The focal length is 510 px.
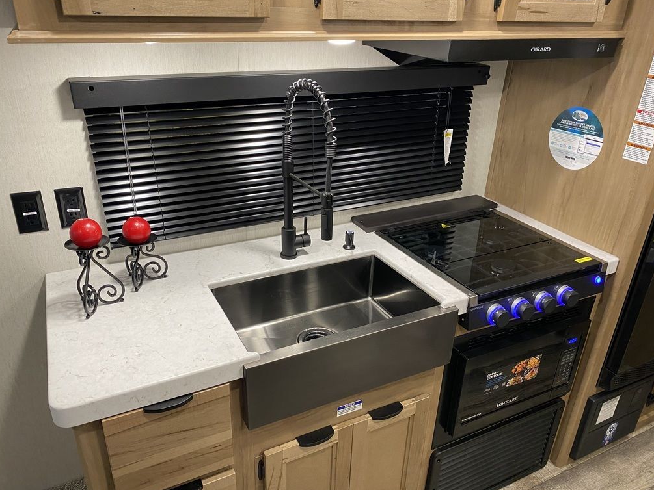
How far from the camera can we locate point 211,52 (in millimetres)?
1583

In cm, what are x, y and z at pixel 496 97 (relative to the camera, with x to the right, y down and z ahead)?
(72, -63, 217)

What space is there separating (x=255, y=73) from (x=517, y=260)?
112 centimetres

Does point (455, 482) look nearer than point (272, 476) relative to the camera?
No

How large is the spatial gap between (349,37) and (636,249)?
4.13 feet

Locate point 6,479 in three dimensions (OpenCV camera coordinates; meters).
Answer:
(-1.19, 0.87, 1.89)

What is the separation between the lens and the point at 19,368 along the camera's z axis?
173cm

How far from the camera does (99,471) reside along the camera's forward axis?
4.00ft

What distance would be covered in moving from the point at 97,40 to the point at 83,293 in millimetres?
689

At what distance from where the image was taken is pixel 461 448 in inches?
73.3

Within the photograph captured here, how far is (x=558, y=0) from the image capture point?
156cm

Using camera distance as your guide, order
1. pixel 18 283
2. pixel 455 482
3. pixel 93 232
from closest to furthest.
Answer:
1. pixel 93 232
2. pixel 18 283
3. pixel 455 482

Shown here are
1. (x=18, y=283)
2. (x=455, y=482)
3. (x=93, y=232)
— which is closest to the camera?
(x=93, y=232)

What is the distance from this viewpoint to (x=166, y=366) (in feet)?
3.99

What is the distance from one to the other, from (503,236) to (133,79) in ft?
4.74

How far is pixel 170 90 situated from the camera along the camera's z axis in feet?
4.97

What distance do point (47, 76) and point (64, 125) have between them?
0.14 m

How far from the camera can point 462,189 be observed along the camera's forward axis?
90.5 inches

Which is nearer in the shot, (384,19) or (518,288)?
(384,19)

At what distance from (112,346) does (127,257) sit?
0.33 metres

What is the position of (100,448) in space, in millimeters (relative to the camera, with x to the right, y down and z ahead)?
(-536, 481, 1200)

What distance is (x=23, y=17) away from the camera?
3.32ft

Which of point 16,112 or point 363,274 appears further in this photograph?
point 363,274
